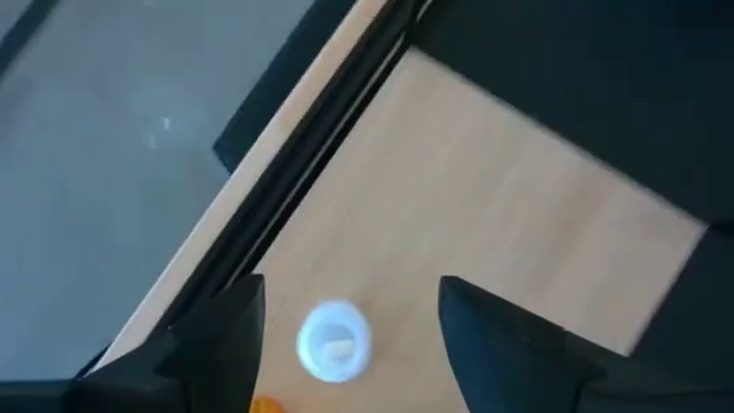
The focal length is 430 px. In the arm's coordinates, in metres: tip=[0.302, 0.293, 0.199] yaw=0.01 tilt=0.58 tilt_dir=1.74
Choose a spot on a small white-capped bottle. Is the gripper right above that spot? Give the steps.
Small white-capped bottle: at (332, 340)
Spot straight below the gripper: (359, 305)
Offset right in the picture ≈ -0.011 m
Offset up in the picture ≈ -0.017 m
Picture right, in the arm's axes = (cos(yaw), sin(yaw)) = (cos(0.01), sin(0.01)) = (1.000, 0.010)
Picture up, in the arm's axes = (-sin(yaw), cos(yaw)) = (-0.010, 1.000)
Move = offset right * picture right + offset up * picture up = -0.011 * (1.000, 0.010) + (-0.017) * (-0.010, 1.000) = (-0.011, -0.017) m
Goal = tip + move = (0.302, 0.293) + (-0.011, -0.017) = (0.291, 0.276) m
Length of the move = sqrt((-0.011)^2 + (-0.017)^2) = 0.02025 m
Lined up (within 0.02 m)? 0.02025 >= 0.02, so no
